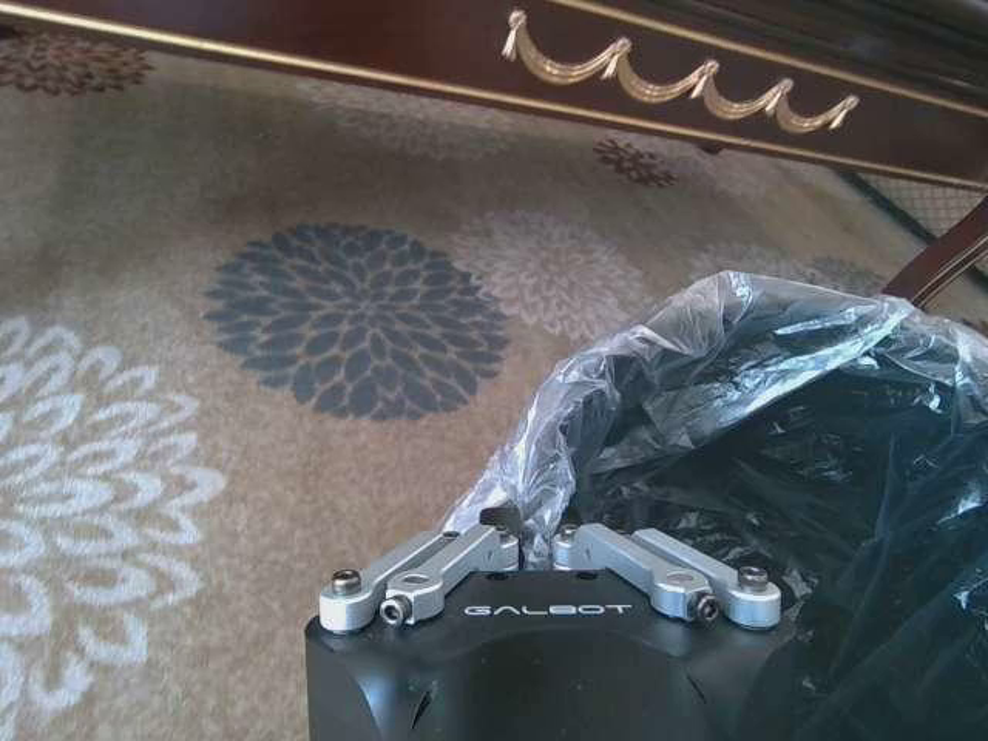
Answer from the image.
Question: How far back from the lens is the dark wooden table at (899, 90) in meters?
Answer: 0.720

